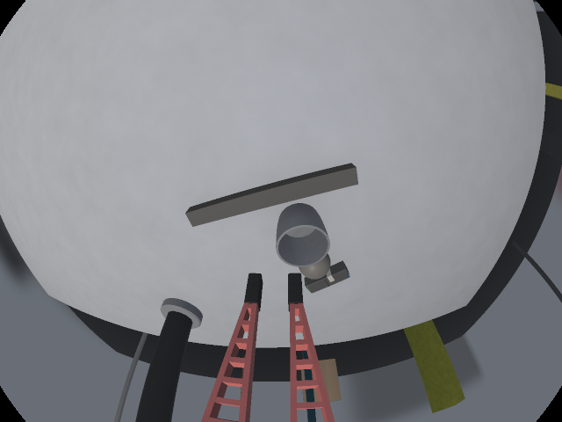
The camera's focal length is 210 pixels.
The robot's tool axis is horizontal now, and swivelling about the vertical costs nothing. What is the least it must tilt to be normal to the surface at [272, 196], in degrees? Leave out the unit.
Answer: 90
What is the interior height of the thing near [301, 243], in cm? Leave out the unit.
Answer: 4.8
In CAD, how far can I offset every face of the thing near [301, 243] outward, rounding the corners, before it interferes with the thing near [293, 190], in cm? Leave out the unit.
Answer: 1.0
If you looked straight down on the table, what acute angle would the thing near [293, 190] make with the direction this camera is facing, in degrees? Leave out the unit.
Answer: 76
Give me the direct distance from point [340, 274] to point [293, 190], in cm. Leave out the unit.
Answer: 14.7
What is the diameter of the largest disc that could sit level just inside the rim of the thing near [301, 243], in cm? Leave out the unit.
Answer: 5.2
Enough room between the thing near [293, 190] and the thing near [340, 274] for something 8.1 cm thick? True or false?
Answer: true
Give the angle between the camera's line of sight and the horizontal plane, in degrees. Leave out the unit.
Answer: 60
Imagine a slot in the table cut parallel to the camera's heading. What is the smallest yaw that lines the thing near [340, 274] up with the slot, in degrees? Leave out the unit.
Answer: 60
